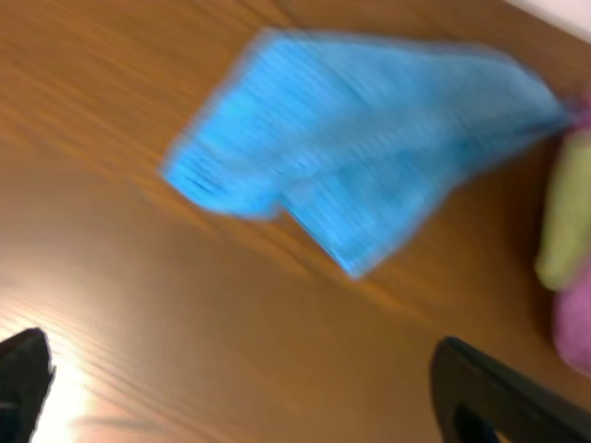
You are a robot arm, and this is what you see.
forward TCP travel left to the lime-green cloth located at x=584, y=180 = 0.270 m.
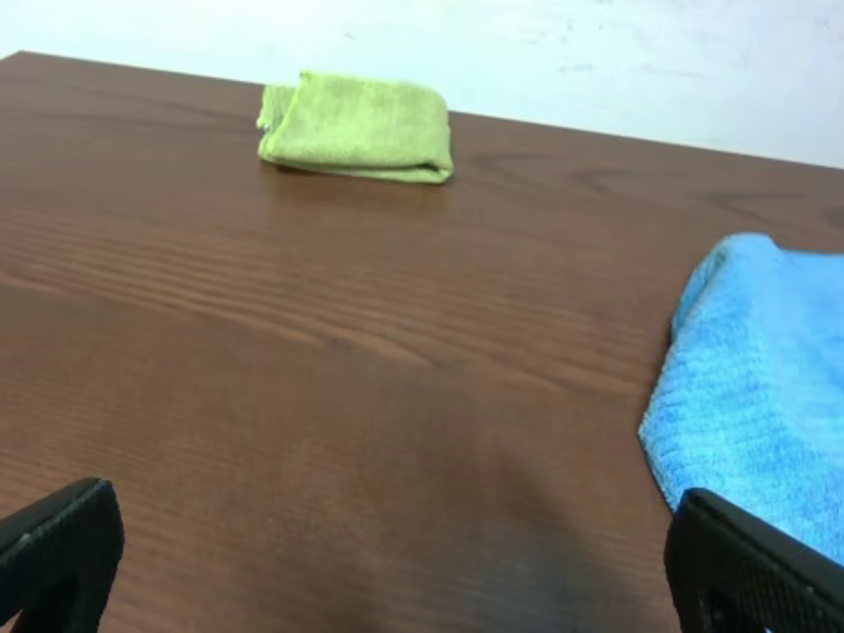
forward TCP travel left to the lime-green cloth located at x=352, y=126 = 0.416 m.
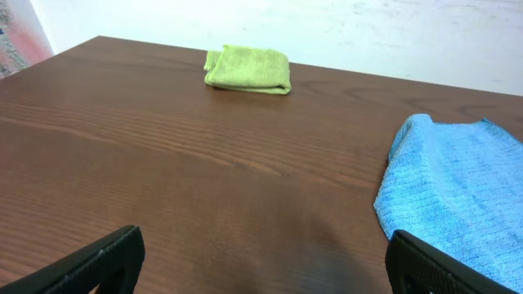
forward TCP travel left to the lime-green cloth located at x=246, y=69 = 0.416 m.
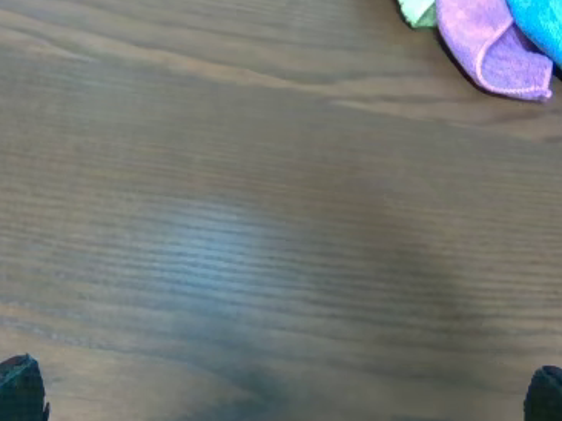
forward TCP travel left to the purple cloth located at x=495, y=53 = 0.280 m.
